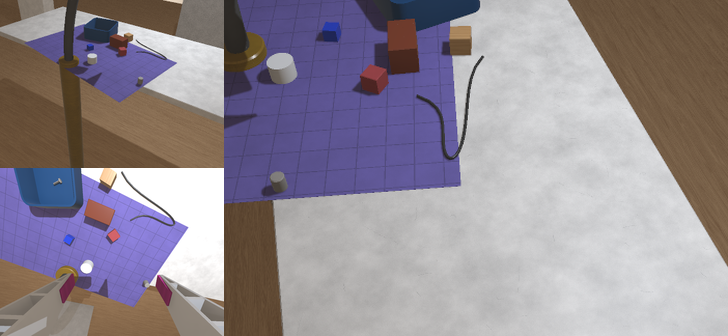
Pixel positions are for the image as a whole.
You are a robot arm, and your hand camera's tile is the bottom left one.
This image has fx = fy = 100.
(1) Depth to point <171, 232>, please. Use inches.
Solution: 13.9
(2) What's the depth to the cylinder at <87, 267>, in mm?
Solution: 371
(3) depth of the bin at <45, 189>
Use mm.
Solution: 316
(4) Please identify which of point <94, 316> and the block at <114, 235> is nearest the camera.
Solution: block at <114, 235>
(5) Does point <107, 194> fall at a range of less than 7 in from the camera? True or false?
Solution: False.
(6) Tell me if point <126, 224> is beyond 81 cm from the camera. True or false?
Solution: False.
